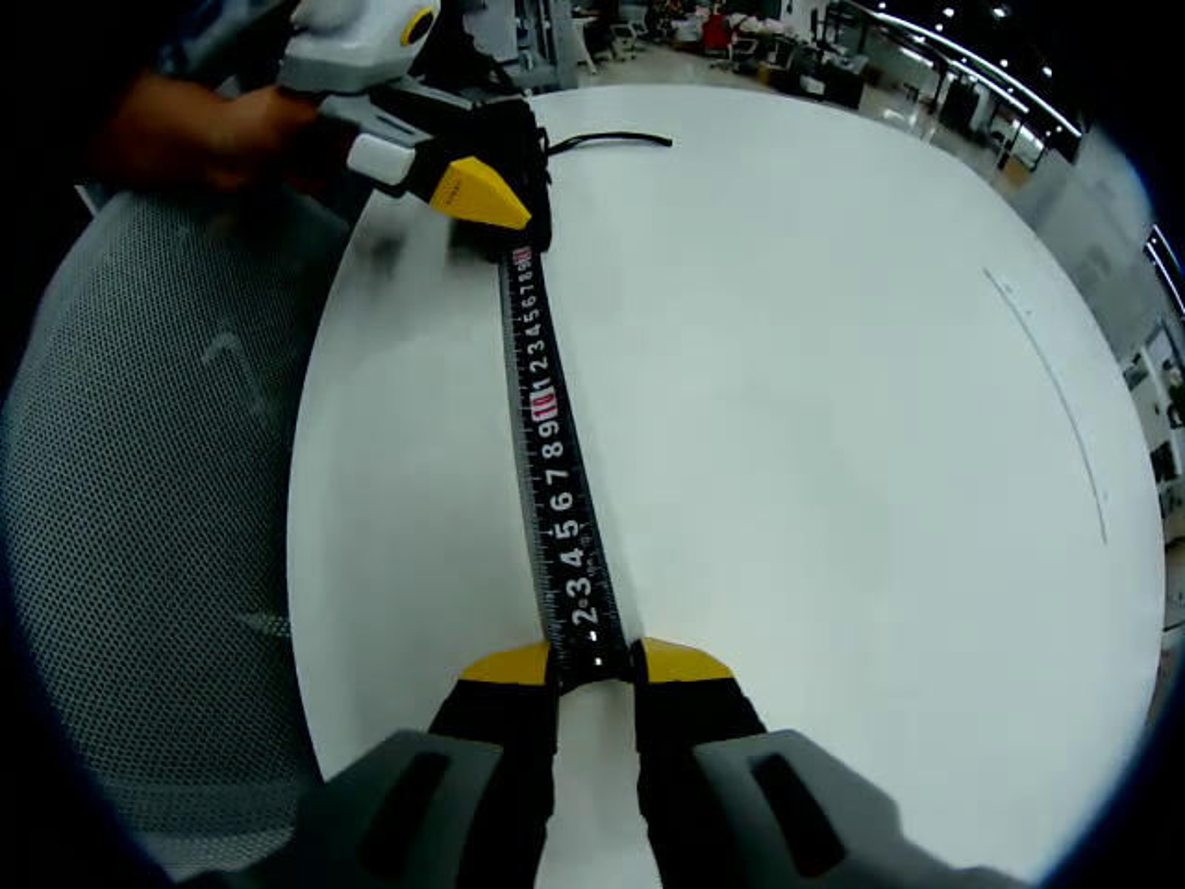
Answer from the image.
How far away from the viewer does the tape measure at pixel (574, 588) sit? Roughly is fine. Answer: 0.12 meters
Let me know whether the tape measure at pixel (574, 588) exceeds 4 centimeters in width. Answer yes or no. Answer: no
